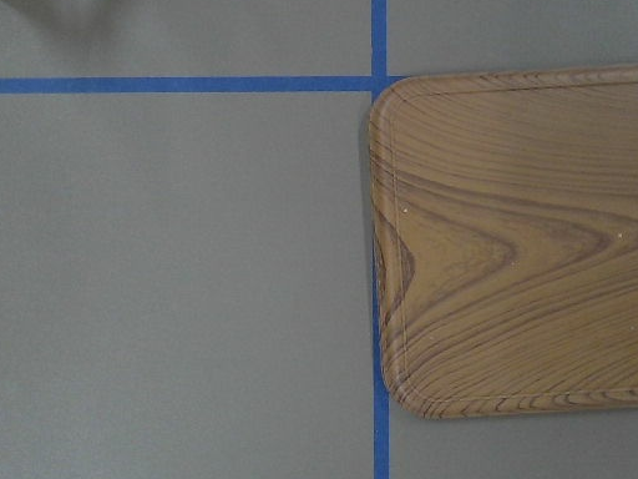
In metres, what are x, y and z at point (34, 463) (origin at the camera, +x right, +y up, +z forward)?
(-0.179, -0.141, 0.360)

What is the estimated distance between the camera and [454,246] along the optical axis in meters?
0.351

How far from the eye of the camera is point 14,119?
1.199ft

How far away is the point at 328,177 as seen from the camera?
0.366 m

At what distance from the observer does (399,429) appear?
36.3 centimetres

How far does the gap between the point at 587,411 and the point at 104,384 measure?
0.995ft

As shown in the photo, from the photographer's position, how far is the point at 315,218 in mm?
365

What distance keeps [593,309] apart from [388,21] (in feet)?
0.717

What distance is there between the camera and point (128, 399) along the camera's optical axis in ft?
1.186

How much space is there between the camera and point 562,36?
371 millimetres

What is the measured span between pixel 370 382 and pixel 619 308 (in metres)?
0.157

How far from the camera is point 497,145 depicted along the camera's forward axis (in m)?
0.353

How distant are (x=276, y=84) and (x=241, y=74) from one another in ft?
0.076

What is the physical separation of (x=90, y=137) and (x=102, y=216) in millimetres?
50

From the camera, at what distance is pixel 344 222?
36.5 cm

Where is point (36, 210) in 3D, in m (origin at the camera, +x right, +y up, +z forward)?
(-0.178, 0.019, 0.364)

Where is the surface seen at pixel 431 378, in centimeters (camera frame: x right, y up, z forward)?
(6.8, -8.4, 35.0)

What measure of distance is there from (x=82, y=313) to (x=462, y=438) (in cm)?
25.1
